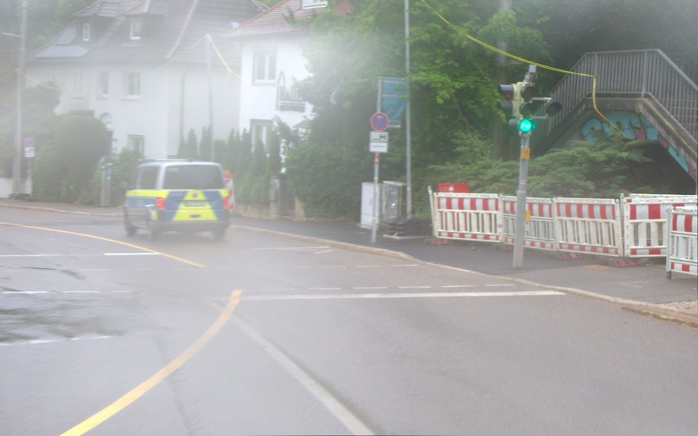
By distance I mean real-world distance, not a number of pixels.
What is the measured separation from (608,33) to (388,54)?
6201 millimetres

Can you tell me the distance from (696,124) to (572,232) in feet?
12.4

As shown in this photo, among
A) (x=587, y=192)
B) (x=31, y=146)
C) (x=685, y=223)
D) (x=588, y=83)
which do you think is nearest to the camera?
(x=685, y=223)

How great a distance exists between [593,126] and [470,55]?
3.70m

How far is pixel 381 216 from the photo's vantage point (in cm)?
3260

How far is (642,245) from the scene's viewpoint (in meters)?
20.9

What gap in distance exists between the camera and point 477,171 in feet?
90.5

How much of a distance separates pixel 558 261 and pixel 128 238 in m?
12.7

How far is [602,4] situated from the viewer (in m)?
29.7

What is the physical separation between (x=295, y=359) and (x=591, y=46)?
22420 millimetres

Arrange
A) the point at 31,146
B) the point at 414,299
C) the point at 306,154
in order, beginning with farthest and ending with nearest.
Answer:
the point at 31,146 → the point at 306,154 → the point at 414,299

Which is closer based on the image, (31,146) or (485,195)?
(485,195)

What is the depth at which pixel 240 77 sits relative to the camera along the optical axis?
55.0m

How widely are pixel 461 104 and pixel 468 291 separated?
42.5 feet

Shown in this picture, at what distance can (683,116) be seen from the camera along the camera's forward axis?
24.8 metres

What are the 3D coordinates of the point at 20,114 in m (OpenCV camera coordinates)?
(-15.19, -4.57, 58.03)

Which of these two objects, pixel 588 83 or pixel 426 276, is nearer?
pixel 426 276

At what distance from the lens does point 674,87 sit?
24.9 m

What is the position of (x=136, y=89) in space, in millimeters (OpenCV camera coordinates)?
(-9581, -5621, 56735)

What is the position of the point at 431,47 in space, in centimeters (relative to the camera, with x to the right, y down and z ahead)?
(217, -420, 3172)

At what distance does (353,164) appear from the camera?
3604 centimetres

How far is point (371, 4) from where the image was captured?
110 ft
